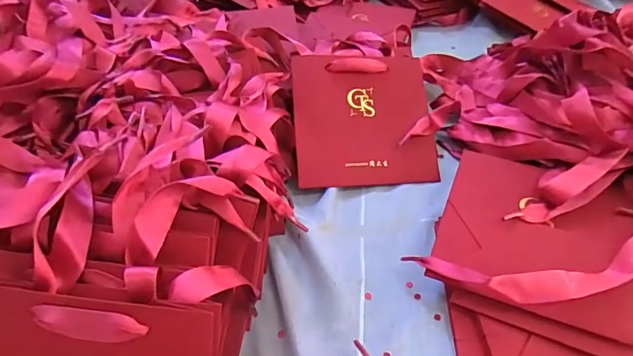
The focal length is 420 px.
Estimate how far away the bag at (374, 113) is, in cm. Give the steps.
Endpoints: (294, 137), (433, 137)
Real size ≈ 14.0 cm
Apparent size = 433 − 294 = 139 px
Depth = focal length × real size ÷ apparent size = 420 × 14.0 ÷ 139 = 42.3 cm
